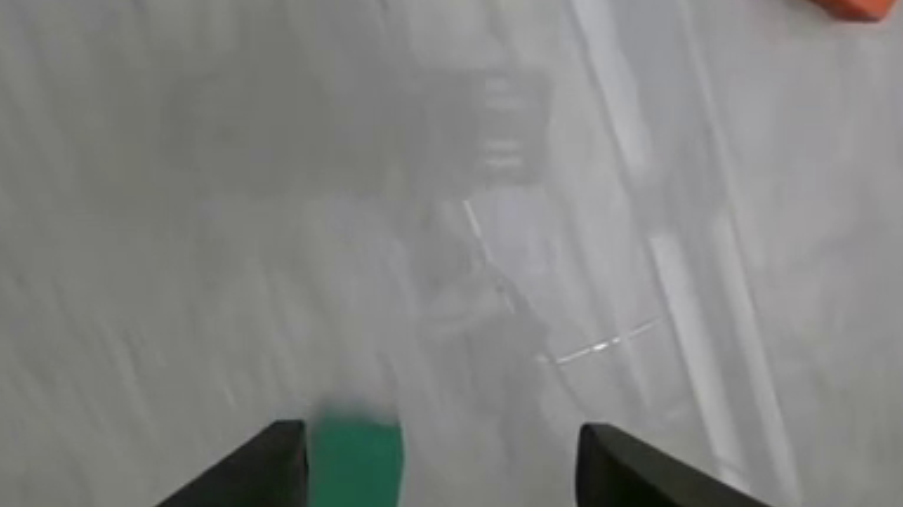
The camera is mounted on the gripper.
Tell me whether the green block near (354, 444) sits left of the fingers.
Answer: yes
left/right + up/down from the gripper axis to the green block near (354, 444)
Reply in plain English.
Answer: Shift 2 cm to the left and 5 cm down.
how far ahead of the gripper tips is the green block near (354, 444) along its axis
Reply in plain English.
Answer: Something like 8 cm.
